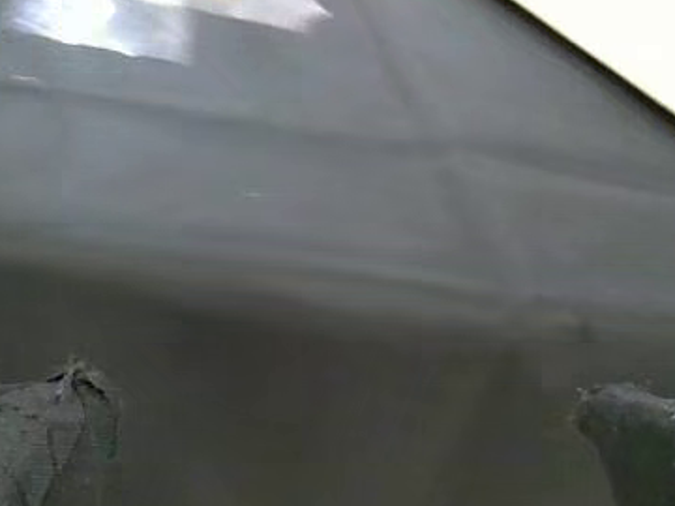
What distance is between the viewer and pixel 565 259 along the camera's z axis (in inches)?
9.09

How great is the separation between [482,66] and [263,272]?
0.17m

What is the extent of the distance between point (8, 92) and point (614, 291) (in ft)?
0.59

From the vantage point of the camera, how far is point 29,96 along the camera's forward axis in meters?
0.21

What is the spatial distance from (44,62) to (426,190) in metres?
0.12

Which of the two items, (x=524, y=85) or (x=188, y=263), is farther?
(x=524, y=85)

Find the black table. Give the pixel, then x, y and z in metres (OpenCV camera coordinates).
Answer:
(321, 222), at (-0.004, -0.008, 0.210)

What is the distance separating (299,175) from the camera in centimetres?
22.3

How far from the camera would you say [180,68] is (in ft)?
0.81

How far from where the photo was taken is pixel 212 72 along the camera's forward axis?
252 mm

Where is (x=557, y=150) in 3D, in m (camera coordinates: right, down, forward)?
(0.079, -0.036, 0.279)

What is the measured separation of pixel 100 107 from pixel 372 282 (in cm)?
9.3

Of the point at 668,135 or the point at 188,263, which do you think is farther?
the point at 668,135

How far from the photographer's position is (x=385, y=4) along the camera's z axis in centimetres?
33.7

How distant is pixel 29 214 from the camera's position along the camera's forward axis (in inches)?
7.00

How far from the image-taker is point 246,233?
198 millimetres

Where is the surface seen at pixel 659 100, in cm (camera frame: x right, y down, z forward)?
(13.2, -6.2, 32.4)

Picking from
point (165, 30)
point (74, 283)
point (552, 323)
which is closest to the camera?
point (74, 283)
